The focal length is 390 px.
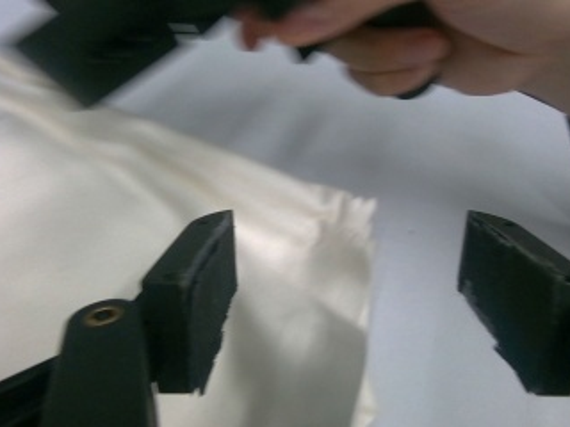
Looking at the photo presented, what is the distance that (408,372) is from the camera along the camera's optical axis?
0.162m

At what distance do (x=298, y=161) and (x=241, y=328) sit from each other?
10.1 centimetres

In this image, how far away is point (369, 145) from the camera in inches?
9.52

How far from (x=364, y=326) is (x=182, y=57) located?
198mm

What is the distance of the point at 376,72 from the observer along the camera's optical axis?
160mm

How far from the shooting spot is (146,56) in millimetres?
145

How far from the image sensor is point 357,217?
20.4cm

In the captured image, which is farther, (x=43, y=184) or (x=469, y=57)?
(x=43, y=184)

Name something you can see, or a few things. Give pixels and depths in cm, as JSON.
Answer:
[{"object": "cloth", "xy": [72, 232], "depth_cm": 16.7}]

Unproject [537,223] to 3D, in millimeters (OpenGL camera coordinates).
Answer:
(162, -6, -235)

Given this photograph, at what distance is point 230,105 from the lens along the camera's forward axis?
0.236 metres

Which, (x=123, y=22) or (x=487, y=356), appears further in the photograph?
(x=487, y=356)

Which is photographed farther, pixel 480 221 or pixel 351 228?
pixel 351 228

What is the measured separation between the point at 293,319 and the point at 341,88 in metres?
0.177

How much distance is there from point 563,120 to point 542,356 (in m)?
0.340

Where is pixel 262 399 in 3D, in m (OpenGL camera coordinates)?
(-0.008, -0.069, -0.144)

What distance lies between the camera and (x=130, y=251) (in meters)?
0.167

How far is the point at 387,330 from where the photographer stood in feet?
0.563
